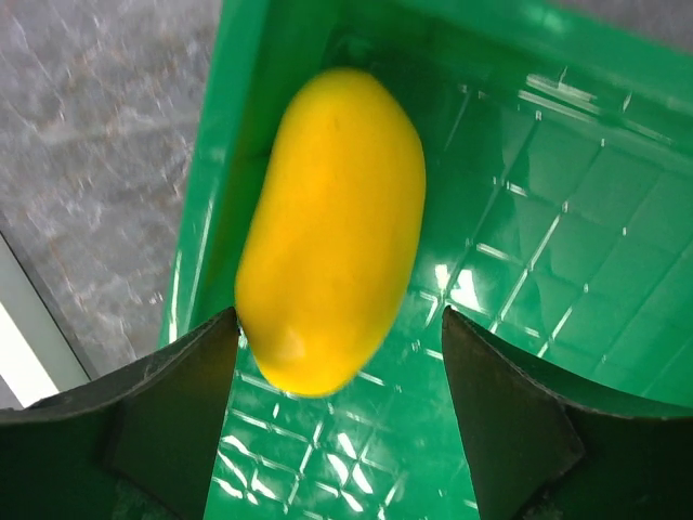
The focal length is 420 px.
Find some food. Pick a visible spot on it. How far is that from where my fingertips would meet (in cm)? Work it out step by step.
Where the fingertips would meet: at (339, 320), depth ≈ 14.9 cm
Food: at (326, 265), depth ≈ 12.4 cm
Ahead = object depth − fingertip depth = 12.4 − 14.9 = -2.5 cm
Right of the fingertips ≈ -0.3 cm
Down from the fingertips ≈ -1.9 cm
Total distance = √(ahead² + right² + down²) = √((-2.5)² + (-0.3)² + (-1.9)²) = 3.2 cm
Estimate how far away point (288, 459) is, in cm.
23.9
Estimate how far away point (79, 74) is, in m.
0.18
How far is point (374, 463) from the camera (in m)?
0.23
